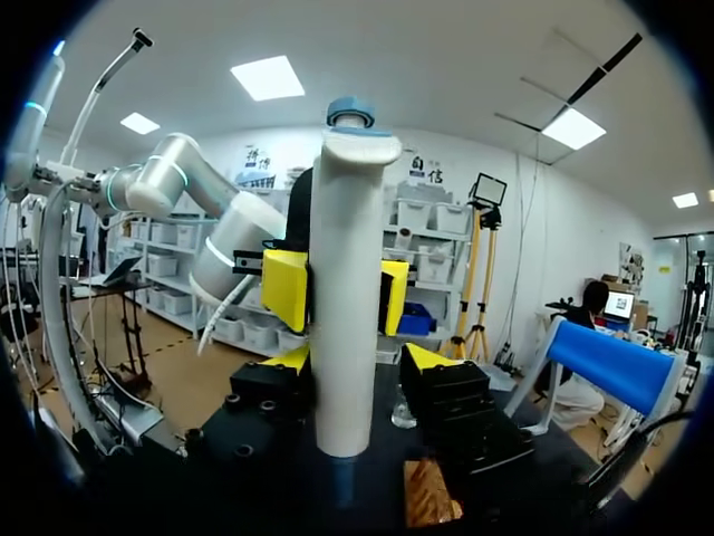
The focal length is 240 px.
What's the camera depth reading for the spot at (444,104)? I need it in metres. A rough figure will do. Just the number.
1.8
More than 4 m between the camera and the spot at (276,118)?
no
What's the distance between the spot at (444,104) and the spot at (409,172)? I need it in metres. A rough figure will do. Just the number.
0.8
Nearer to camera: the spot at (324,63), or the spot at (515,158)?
spot at (324,63)
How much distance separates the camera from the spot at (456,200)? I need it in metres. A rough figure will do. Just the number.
2.3
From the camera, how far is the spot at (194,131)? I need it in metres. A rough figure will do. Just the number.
2.4
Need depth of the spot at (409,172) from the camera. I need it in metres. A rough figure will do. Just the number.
2.4
